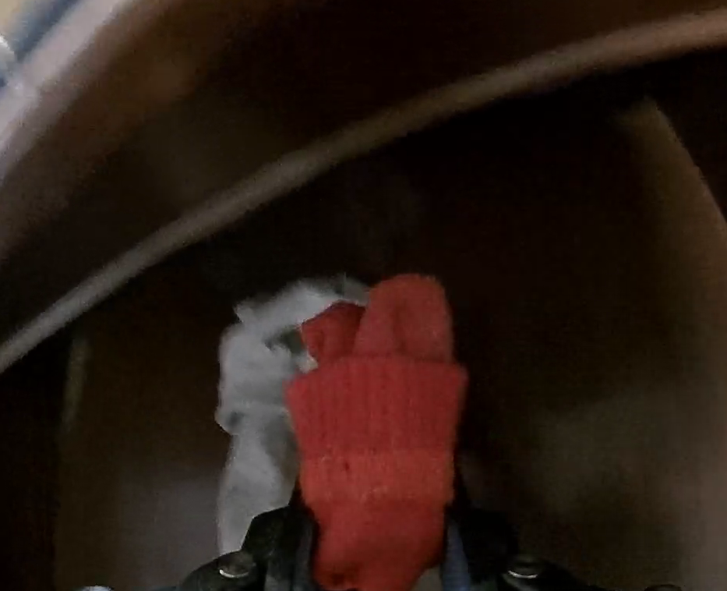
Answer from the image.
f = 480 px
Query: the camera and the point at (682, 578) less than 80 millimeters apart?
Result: nope
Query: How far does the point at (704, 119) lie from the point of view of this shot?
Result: 157 millimeters
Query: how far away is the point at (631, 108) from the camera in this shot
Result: 202 millimeters
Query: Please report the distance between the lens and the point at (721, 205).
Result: 160 millimeters
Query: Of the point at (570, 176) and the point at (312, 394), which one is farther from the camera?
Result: the point at (570, 176)
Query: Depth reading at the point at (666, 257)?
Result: 168 millimeters
